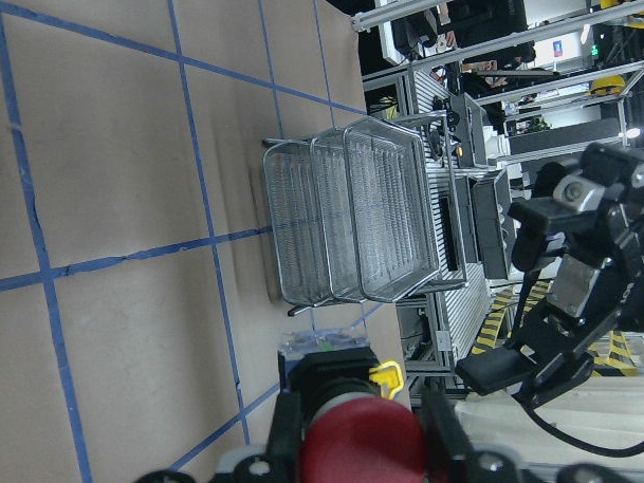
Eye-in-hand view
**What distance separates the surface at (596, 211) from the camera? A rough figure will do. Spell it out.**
twenty-five centimetres

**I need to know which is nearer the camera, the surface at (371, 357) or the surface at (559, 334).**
the surface at (371, 357)

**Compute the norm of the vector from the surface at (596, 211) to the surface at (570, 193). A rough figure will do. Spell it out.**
two centimetres

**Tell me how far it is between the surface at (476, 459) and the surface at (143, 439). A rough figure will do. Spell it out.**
forty-eight centimetres

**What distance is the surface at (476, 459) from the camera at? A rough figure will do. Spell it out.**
eleven centimetres

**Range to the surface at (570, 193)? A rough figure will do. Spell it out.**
twenty-four centimetres

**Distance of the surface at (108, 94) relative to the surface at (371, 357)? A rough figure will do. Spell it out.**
forty-six centimetres

